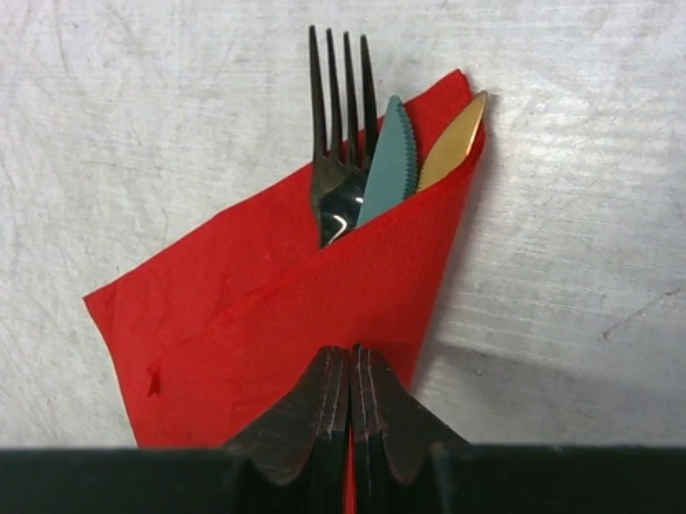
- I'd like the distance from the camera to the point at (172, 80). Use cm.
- 21.3 centimetres.
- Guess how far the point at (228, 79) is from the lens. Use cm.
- 19.7 centimetres.
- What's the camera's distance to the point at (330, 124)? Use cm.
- 17.1 centimetres.
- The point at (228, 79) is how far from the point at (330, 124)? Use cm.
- 5.0 centimetres.
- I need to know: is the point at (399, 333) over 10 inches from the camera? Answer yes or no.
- No.
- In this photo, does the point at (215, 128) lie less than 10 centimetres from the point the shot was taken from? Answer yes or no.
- No.
